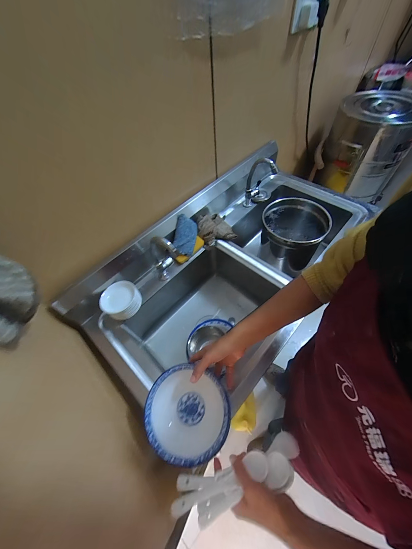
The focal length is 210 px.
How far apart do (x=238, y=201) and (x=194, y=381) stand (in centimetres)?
69.8

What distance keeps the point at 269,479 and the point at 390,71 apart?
82.30 inches

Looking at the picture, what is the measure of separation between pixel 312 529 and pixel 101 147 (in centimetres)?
111.7

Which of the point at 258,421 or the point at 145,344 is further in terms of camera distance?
the point at 258,421

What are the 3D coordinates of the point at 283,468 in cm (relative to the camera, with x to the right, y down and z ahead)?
(12.8, 32.0, 34.6)

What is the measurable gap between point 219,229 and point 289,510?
682 mm

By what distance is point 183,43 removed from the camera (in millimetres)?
460

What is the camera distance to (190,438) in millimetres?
394

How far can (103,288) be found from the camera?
59.2cm

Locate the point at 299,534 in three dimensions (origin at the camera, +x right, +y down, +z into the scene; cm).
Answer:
(12.5, 35.0, 28.3)

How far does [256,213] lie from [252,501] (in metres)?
0.821

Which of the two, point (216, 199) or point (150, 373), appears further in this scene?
point (216, 199)

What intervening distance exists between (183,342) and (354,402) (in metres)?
0.611

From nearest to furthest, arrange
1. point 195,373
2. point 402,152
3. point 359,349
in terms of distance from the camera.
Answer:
point 359,349 → point 195,373 → point 402,152

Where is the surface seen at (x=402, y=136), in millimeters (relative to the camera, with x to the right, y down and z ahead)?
(878, -618, 940)

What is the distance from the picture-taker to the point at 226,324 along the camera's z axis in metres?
0.665

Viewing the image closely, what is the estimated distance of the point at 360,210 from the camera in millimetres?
778

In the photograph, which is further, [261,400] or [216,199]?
[261,400]

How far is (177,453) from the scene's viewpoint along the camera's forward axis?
0.375 metres

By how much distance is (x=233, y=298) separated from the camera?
0.808 meters

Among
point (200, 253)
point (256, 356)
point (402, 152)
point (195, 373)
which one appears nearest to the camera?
point (195, 373)

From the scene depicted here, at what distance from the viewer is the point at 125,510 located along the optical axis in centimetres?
29.4

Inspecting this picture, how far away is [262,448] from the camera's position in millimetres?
980
